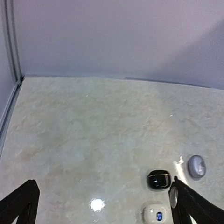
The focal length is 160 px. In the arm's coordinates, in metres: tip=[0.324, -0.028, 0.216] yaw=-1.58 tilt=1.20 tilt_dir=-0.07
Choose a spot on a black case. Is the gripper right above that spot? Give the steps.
Black case: pixel (159, 179)
Going straight down, the gripper lands at: (85, 217)
Gap right in the picture ≈ 0.152 m
Gap up in the picture ≈ 0.076 m
Picture right, in the arm's axes = (cos(yaw), sin(yaw)) = (cos(-1.58), sin(-1.58)) = (-0.009, -1.000)
Picture up, in the arm's axes = (-sin(yaw), cos(yaw)) = (1.000, -0.009)
Move = gap right × picture right + gap up × picture up = 0.152 × (-0.009, -1.000) + 0.076 × (1.000, -0.009) = (0.075, -0.153) m
Goal = tip + move = (0.324, -0.028) + (0.075, -0.153) = (0.399, -0.181) m
Distance to move = √(0.075² + (-0.153)²) = 0.170 m
Lined up (within 0.02 m)? 0.170 ≥ 0.02, so no
